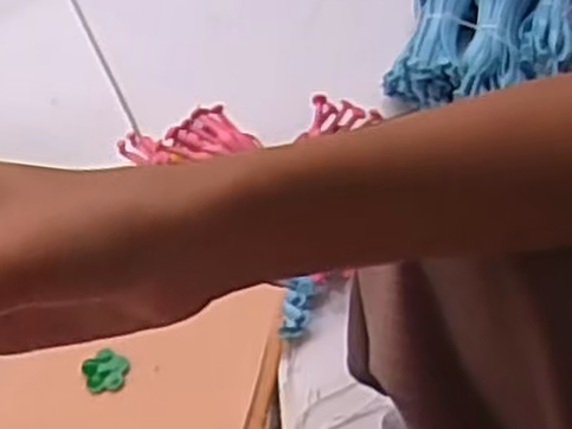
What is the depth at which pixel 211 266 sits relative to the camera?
28.0cm

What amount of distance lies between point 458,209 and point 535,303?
10.3cm

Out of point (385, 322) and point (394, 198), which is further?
point (385, 322)

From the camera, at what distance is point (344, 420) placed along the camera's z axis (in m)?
0.72

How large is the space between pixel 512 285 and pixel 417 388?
2.51 inches

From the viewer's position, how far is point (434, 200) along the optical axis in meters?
0.31

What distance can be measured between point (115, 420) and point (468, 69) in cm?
52.4

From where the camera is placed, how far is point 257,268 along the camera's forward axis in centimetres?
29.5

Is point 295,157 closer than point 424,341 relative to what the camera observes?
Yes

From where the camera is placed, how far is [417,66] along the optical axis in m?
0.84

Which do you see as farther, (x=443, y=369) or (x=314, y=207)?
(x=443, y=369)

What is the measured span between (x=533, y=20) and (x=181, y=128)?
36.7 cm

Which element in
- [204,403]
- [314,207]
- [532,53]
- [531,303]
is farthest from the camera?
[532,53]

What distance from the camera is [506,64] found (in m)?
0.85

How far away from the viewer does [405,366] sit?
40.9cm

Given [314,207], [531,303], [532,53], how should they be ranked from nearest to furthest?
[314,207]
[531,303]
[532,53]

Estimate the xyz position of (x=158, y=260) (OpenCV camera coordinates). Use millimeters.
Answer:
(-36, 13, 262)

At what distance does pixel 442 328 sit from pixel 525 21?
0.57 m

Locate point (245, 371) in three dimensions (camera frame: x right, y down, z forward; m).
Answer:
(-0.020, 0.079, 0.469)

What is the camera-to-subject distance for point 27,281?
24.4 cm

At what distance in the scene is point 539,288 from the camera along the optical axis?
0.40m

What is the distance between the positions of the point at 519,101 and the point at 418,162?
2.28 inches

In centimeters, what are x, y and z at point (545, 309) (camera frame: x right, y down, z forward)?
(11.5, 4.2, 40.0)
